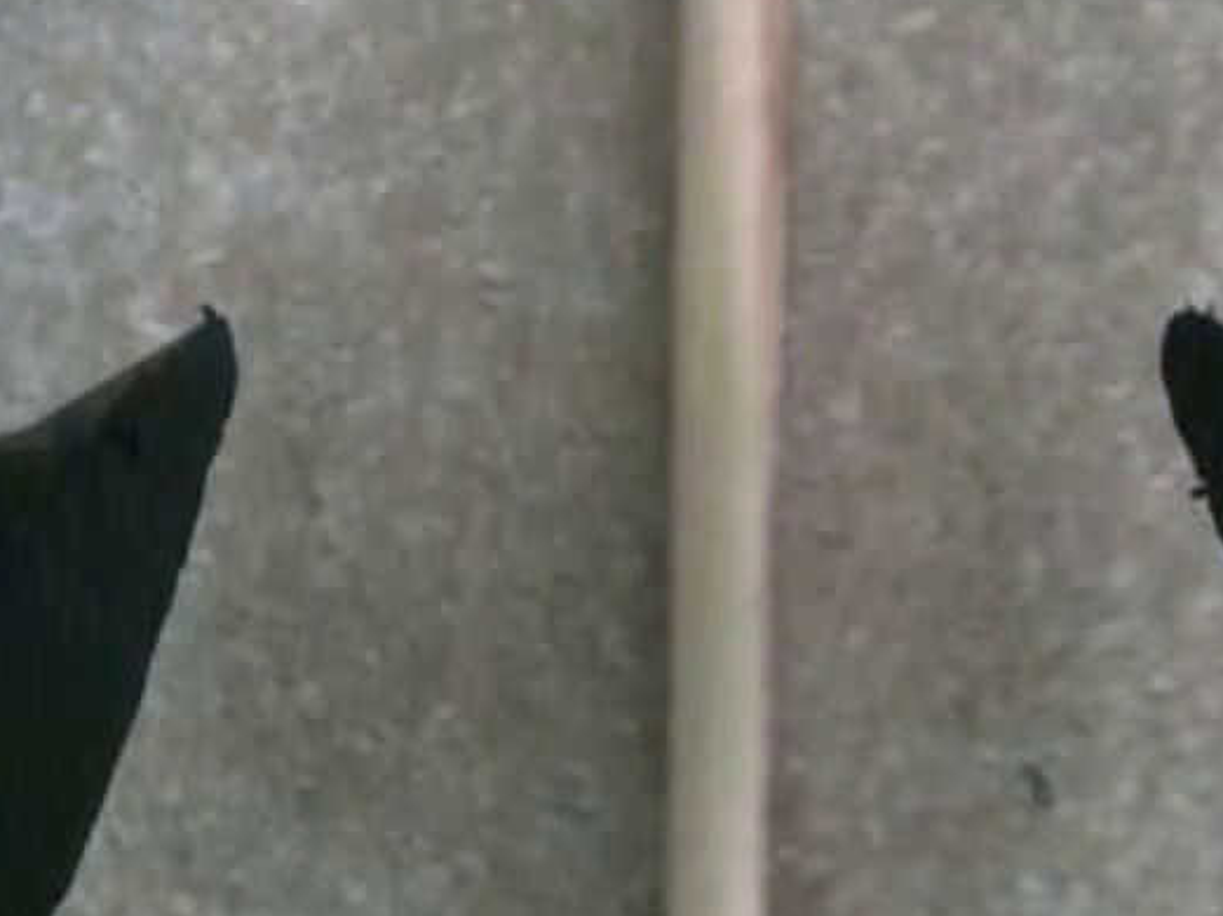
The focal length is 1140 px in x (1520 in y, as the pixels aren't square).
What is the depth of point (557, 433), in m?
0.18
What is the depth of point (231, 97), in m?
0.20
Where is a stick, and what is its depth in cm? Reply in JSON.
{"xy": [721, 339], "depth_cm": 17.1}
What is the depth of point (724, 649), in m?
0.16
